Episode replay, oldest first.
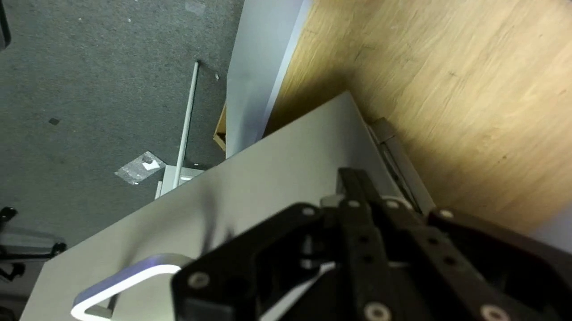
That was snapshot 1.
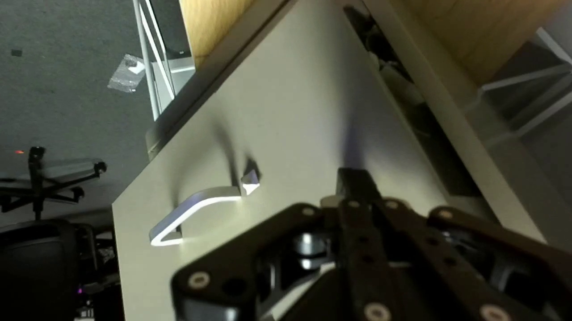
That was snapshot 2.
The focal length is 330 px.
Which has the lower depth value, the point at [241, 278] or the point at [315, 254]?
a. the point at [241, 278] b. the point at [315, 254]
a
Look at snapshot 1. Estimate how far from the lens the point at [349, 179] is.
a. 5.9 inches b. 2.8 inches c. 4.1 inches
a
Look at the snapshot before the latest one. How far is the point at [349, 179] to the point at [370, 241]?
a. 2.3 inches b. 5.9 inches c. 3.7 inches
a
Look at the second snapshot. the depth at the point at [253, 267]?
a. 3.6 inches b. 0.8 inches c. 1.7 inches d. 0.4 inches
a
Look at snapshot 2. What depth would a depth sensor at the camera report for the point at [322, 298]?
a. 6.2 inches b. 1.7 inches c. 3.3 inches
c
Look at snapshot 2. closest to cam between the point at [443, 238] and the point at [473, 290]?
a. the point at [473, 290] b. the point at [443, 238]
a
